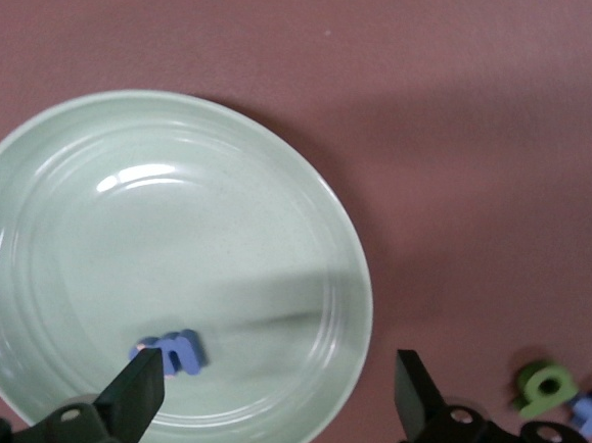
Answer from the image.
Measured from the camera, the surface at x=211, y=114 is 0.16 m away.
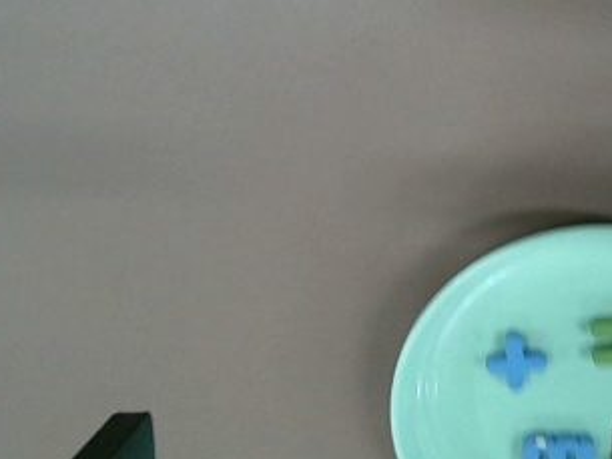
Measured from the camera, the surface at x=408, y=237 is 0.38 m away.
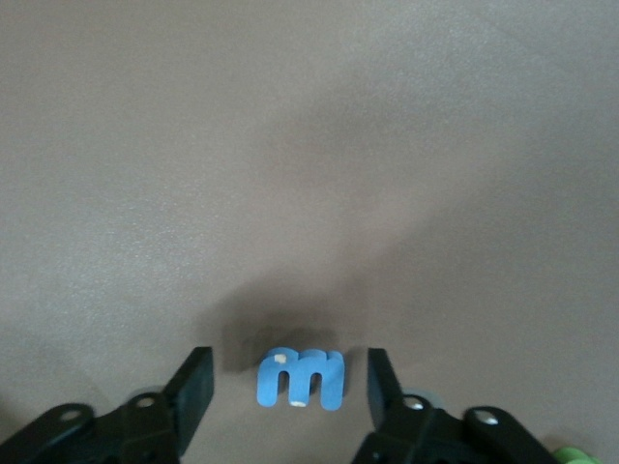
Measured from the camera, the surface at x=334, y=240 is 0.16 m away.
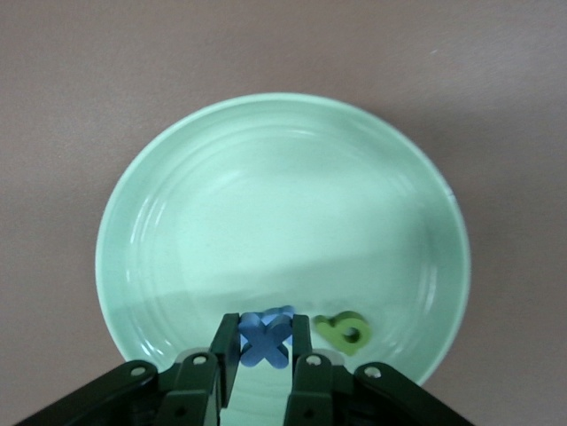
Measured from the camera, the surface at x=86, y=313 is 0.22 m away.
